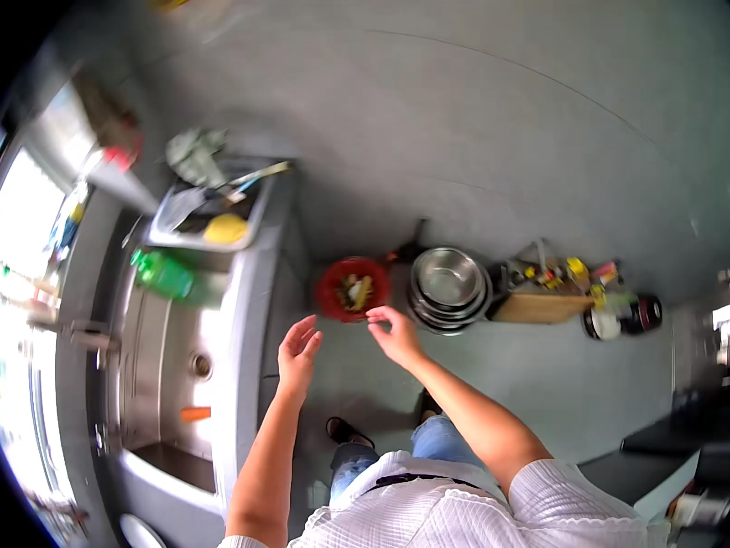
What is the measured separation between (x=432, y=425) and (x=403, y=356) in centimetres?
43.7

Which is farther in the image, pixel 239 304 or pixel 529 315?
pixel 529 315

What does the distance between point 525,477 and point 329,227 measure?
39.69 inches

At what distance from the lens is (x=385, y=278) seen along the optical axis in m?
1.202

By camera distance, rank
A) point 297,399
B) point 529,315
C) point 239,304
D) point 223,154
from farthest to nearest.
point 529,315 → point 239,304 → point 223,154 → point 297,399

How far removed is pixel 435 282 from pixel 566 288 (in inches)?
27.04

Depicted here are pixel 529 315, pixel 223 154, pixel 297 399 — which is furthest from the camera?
pixel 529 315

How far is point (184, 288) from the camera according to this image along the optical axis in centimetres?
81.8

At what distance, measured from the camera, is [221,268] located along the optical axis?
35.04 inches

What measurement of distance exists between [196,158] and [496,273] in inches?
46.43

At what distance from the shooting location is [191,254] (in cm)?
84.9

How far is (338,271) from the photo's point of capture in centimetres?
118.2

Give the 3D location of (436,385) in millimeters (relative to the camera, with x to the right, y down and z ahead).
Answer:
(108, 175, 407)

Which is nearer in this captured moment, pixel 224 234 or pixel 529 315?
pixel 224 234

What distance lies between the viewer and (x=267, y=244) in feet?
2.156

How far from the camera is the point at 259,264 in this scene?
64.6cm

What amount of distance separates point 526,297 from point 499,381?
51.8 cm

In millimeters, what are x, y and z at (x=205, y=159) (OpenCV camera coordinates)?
(-351, -245, 498)

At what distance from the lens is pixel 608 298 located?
1.267 m

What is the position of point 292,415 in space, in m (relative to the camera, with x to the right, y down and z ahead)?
(-0.118, 0.216, 0.387)

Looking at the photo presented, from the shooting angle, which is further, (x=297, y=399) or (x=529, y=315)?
(x=529, y=315)

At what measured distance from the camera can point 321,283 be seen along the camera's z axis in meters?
1.212

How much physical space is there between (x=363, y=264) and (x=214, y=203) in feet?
2.254
